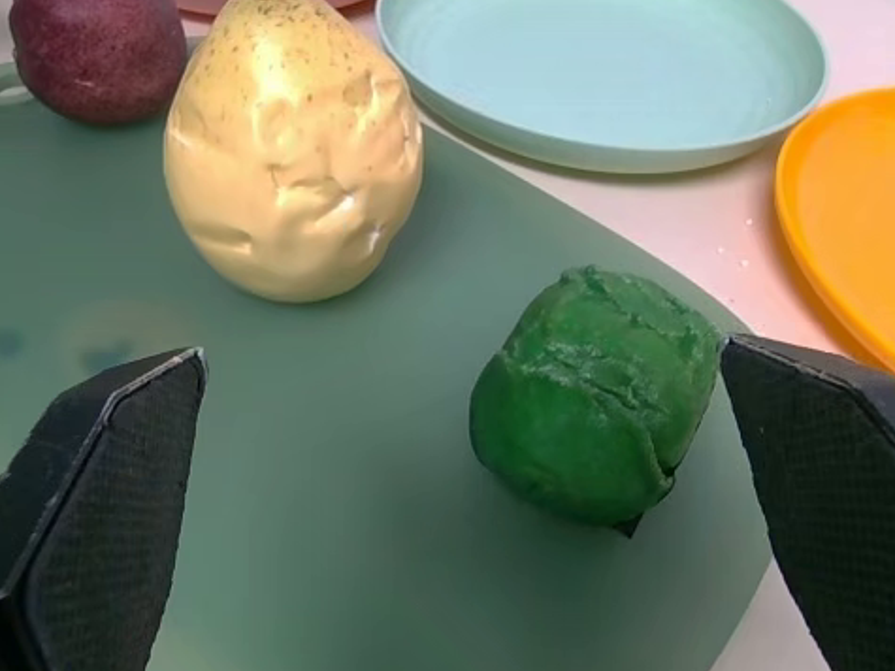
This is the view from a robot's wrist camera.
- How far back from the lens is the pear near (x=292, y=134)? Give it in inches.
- 7.0 inches
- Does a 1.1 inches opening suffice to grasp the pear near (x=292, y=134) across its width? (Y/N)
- N
